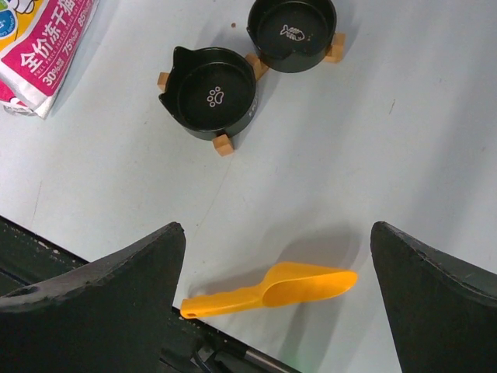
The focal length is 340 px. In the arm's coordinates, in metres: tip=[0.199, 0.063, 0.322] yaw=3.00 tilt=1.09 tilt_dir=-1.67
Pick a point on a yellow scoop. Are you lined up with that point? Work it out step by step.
Yellow scoop: at (296, 283)
Spot straight below the gripper: (299, 247)
Gap right in the picture: about -0.003 m
Gap up in the picture: about -0.045 m
Picture right, in the arm's axes = (cos(yaw), sin(yaw)) = (cos(3.00), sin(3.00)) = (-0.990, 0.141)
Picture up, in the arm's axes = (-sin(yaw), cos(yaw)) = (-0.141, -0.990)
Move = gap right * picture right + gap up * picture up = -0.003 * (-0.990, 0.141) + (-0.045) * (-0.141, -0.990) = (0.009, 0.044) m
Target = tip + move = (0.199, 0.063) + (0.009, 0.044) = (0.208, 0.107) m
Distance to move = sqrt(0.009^2 + 0.044^2) = 0.045 m
Lined up (within 0.02 m)? 0.045 >= 0.02, so no
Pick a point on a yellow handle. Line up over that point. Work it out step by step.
Yellow handle: at (237, 301)
Spot straight below the gripper: (299, 247)
Gap right in the picture: about -0.078 m
Gap up in the picture: about -0.067 m
Picture right, in the arm's axes = (cos(yaw), sin(yaw)) = (cos(3.00), sin(3.00)) = (-0.990, 0.141)
Picture up, in the arm's axes = (-sin(yaw), cos(yaw)) = (-0.141, -0.990)
Move = gap right * picture right + gap up * picture up = -0.078 * (-0.990, 0.141) + (-0.067) * (-0.141, -0.990) = (0.087, 0.055) m
Target = tip + move = (0.199, 0.063) + (0.087, 0.055) = (0.286, 0.118) m
Distance to move = sqrt(0.087^2 + 0.055^2) = 0.103 m
Already lined up (within 0.02 m)? 0.103 >= 0.02, so no
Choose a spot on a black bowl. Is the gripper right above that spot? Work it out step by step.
Black bowl: at (210, 99)
Spot straight below the gripper: (299, 247)
Gap right in the picture: about -0.124 m
Gap up in the picture: about 0.214 m
Picture right, in the arm's axes = (cos(yaw), sin(yaw)) = (cos(3.00), sin(3.00)) = (-0.990, 0.141)
Picture up, in the arm's axes = (-sin(yaw), cos(yaw)) = (-0.141, -0.990)
Move = gap right * picture right + gap up * picture up = -0.124 * (-0.990, 0.141) + 0.214 * (-0.141, -0.990) = (0.093, -0.229) m
Target = tip + move = (0.199, 0.063) + (0.093, -0.229) = (0.292, -0.166) m
Distance to move = sqrt(0.093^2 + (-0.229)^2) = 0.247 m
Lined up (within 0.02 m)? 0.247 >= 0.02, so no
